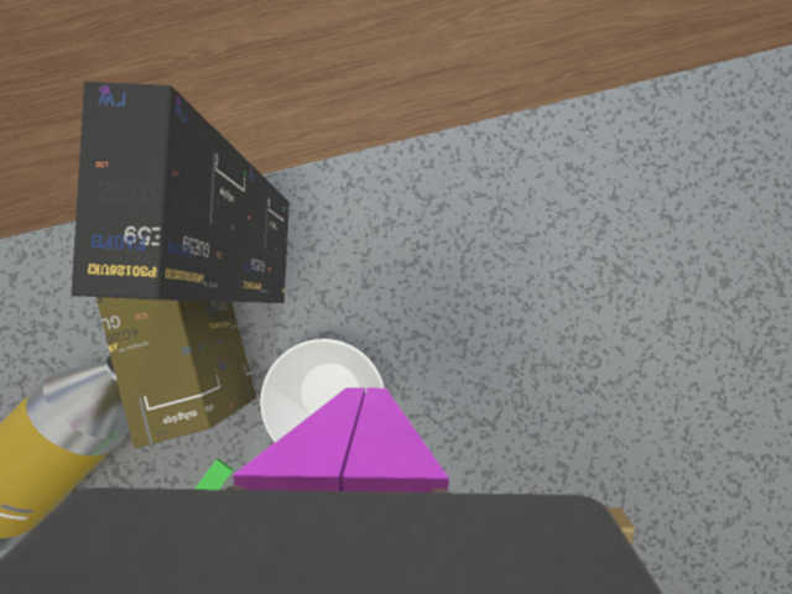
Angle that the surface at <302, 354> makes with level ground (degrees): 62
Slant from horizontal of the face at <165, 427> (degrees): 0
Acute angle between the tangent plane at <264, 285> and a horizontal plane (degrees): 90
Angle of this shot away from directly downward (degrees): 1
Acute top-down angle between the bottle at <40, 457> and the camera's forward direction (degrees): 44
